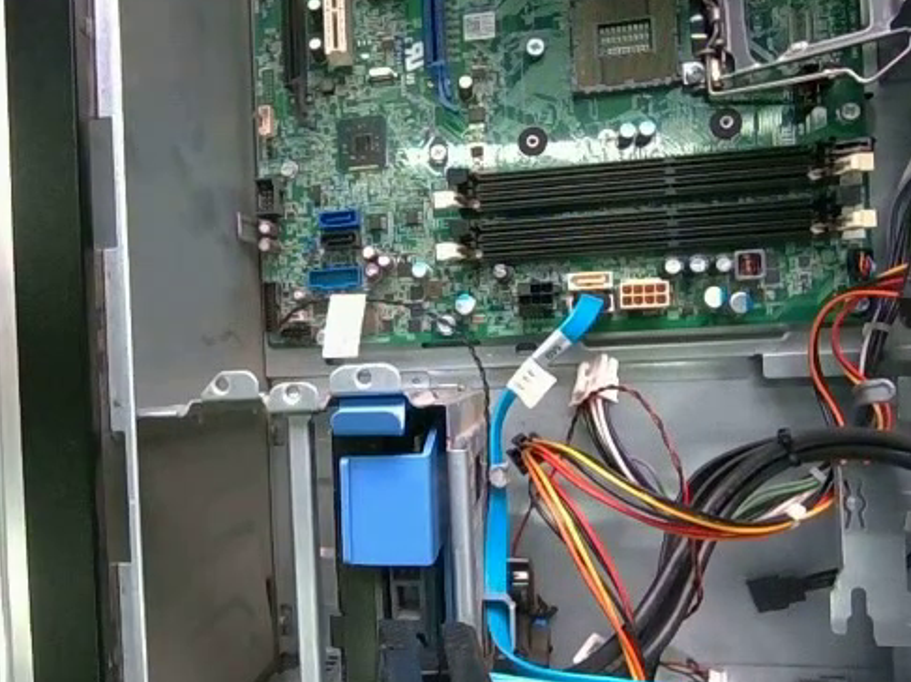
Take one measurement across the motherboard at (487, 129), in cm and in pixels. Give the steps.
Actual size ≈ 24.5 cm
Edges: (255, 129), (866, 129)
Size in pixels = 866 − 255 = 611 px
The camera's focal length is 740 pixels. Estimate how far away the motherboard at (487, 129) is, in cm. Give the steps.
Distance = focal length × actual size / size in pixels = 740 × 24.5 / 611 = 29.7 cm
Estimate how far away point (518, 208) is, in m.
0.30
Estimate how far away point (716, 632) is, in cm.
30.6
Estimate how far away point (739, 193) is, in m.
0.29
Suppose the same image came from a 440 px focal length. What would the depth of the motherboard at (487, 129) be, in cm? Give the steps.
Distance = focal length × actual size / size in pixels = 440 × 24.5 / 611 = 17.6 cm
